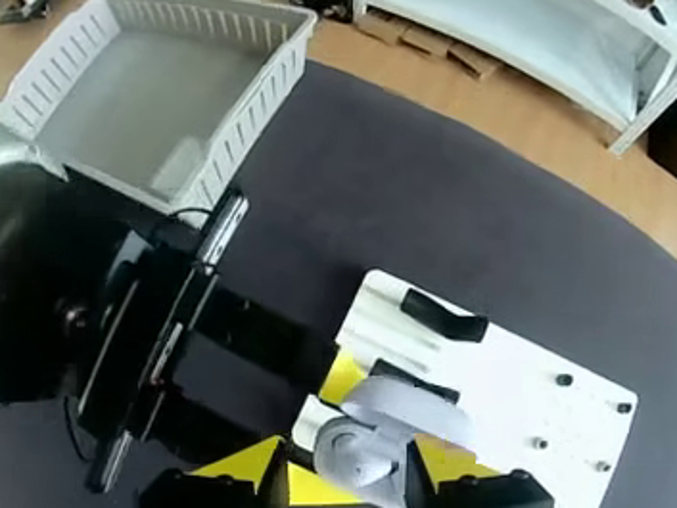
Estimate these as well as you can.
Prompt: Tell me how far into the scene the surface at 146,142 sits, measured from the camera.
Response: 39.5 cm

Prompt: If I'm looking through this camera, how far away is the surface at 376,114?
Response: 40.1 cm

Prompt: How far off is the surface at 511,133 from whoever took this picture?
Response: 127.5 cm

